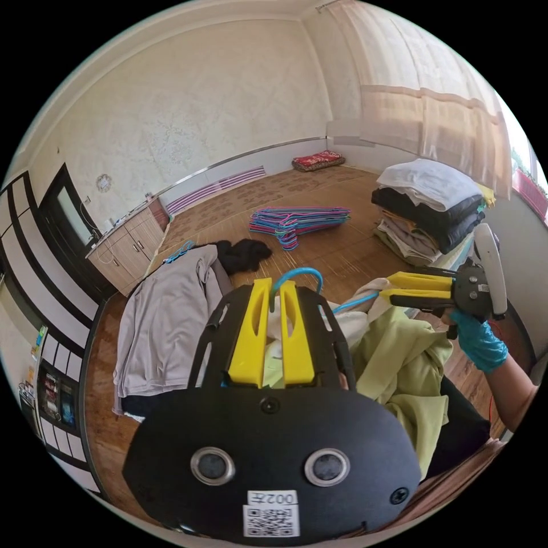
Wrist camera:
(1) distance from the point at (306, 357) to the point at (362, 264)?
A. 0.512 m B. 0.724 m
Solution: A.
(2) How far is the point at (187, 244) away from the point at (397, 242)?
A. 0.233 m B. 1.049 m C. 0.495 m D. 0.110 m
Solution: B.
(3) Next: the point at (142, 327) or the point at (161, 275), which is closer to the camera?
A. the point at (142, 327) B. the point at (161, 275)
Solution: A.
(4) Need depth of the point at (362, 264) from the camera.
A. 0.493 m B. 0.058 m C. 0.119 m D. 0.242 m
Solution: A.
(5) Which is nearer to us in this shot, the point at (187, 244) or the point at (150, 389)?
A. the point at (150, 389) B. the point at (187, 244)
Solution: A.
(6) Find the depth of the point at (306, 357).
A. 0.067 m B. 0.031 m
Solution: A.
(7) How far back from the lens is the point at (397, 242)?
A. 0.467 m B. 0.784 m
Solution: A.
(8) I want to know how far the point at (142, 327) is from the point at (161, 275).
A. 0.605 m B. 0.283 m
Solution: B.
